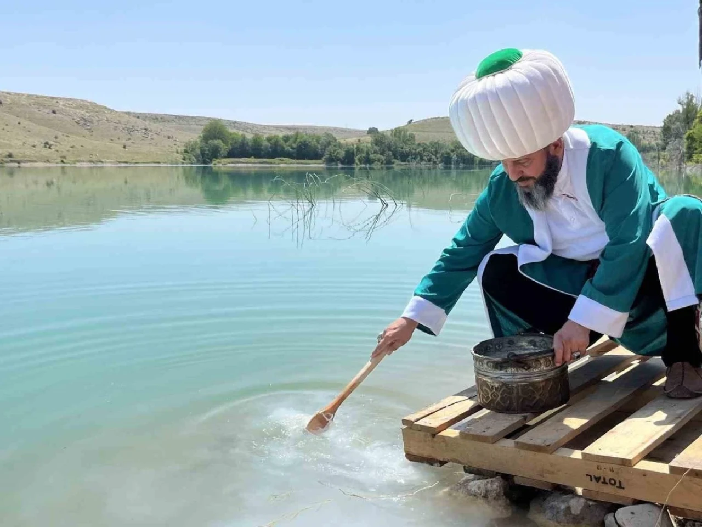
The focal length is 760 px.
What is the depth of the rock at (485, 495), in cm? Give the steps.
Endpoints: (451, 487), (510, 513)
Real size ≈ 23.1 cm
Size in pixels = √((510 - 451)² + (513 - 487)²) = 64 px
Depth = focal length × real size / size in pixels = 760 × 23.1 / 64 = 274.3 cm
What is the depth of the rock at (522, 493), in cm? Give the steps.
Endpoints: (502, 478), (540, 494)
Real size ≈ 14.8 cm
Size in pixels = √((540 - 502)² + (494 - 478)²) = 41 px
Depth = focal length × real size / size in pixels = 760 × 14.8 / 41 = 274.3 cm
